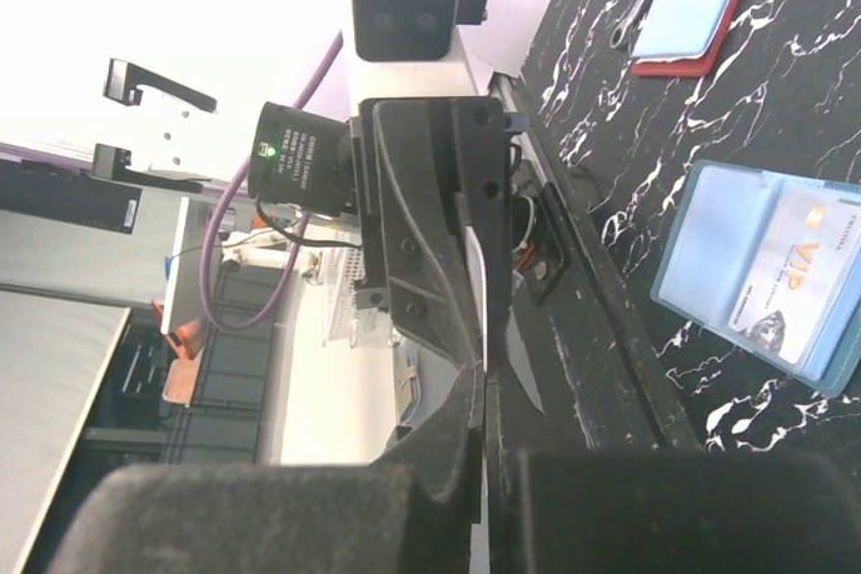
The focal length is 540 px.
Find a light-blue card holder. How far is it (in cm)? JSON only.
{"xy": [731, 195], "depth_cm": 34.2}
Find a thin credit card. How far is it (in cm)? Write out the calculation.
Location: (820, 223)
Edge pixels: (759, 346), (834, 194)
Apparent size = √((834 - 759)² + (346 - 194)²) = 169 px
True size ≈ 8.9 cm
Distance from the camera = focal length × true size / apparent size = 540 × 8.9 / 169 = 28.4 cm
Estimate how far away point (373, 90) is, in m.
0.233
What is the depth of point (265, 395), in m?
2.483
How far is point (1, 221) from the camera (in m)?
2.849
